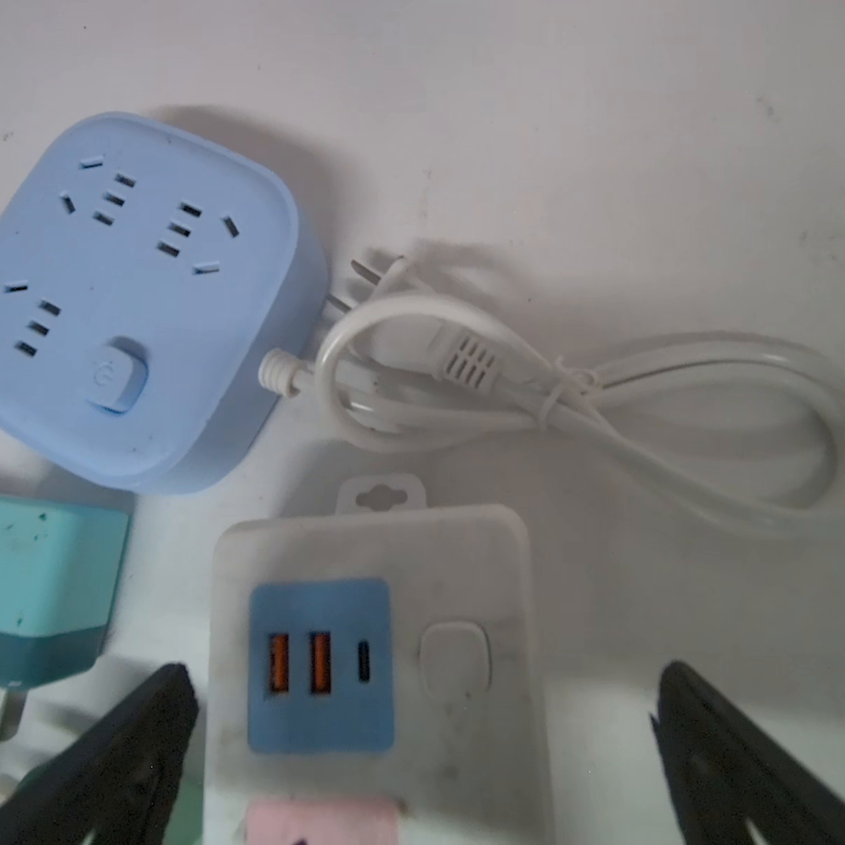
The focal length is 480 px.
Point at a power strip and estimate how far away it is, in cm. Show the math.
Pixel: (377, 737)
Edges: (210, 660), (536, 660)
Size in pixels = 536 - 210 = 326 px
True size: about 8.0 cm
Depth = focal length * true size / size in pixels = 480 * 8.0 / 326 = 11.8 cm
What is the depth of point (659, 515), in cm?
13.4
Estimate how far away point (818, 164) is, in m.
0.15
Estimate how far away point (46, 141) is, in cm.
19.2
